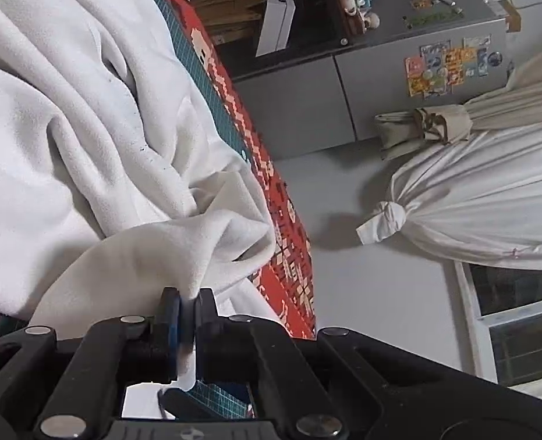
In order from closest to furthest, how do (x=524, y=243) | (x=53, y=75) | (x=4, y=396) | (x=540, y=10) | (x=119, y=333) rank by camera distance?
(x=4, y=396) → (x=119, y=333) → (x=53, y=75) → (x=524, y=243) → (x=540, y=10)

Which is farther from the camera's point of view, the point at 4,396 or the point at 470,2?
the point at 470,2

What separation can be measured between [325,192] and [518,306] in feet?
3.223

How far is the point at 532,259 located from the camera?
1.454m

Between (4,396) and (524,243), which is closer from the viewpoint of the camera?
(4,396)

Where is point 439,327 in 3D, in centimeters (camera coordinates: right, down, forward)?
(61.4, 38.0, 144.8)

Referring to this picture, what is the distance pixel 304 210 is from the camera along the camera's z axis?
1936 mm

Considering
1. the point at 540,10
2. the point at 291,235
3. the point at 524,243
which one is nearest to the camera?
the point at 291,235

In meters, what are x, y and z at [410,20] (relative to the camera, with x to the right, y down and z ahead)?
(0.606, -0.805, 1.611)

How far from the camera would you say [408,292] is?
61.67 inches

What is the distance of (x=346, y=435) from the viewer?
6.2cm

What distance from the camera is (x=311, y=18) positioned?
162.5cm

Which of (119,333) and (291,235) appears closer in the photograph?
(119,333)

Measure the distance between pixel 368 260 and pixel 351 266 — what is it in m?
0.074

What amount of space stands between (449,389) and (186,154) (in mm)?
235

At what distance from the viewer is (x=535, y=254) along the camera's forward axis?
4.701ft

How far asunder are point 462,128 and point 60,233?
1766mm

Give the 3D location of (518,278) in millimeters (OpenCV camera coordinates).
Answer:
(1008, 236, 1544)

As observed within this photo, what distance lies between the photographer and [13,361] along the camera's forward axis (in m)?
0.073

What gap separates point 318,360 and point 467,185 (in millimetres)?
1682

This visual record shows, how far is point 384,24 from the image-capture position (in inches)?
63.99

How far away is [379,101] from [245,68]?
1.909 ft

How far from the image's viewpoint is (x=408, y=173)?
1.766 meters
